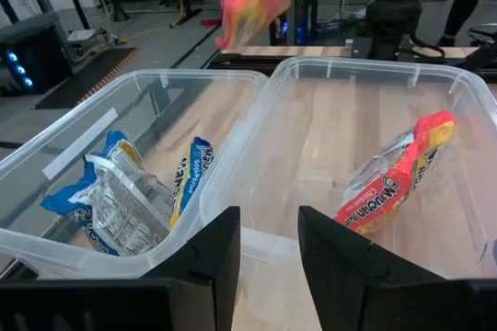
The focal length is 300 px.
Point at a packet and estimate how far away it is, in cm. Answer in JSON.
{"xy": [382, 183], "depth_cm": 26.1}
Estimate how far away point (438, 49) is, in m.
0.610
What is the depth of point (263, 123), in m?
0.271
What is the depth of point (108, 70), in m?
3.200
